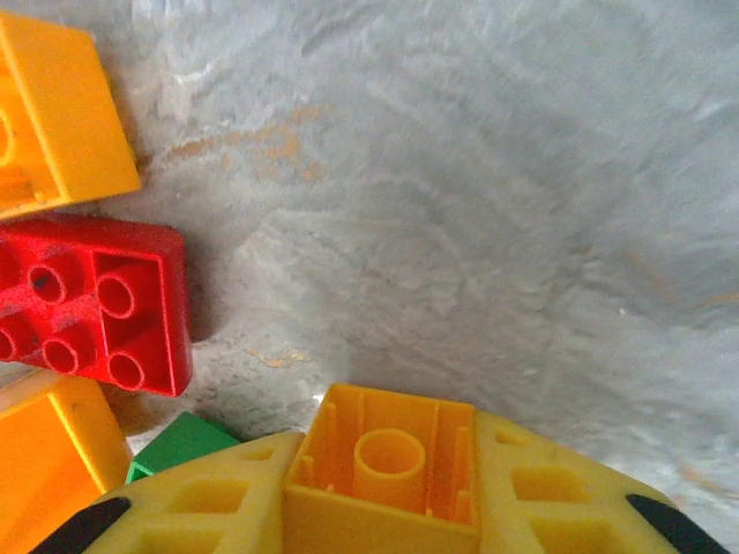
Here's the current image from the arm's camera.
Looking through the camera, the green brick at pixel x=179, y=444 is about 103 mm away.
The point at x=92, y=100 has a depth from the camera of 87 mm.
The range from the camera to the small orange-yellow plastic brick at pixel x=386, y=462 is 85 mm.
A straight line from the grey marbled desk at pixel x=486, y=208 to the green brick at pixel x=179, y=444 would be 86 mm long.
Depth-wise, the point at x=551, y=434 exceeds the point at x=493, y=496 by 32 mm.
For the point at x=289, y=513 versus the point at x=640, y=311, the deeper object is the point at x=640, y=311.
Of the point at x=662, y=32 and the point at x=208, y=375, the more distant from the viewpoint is the point at x=208, y=375.
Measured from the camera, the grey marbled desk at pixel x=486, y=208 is 85 mm away.
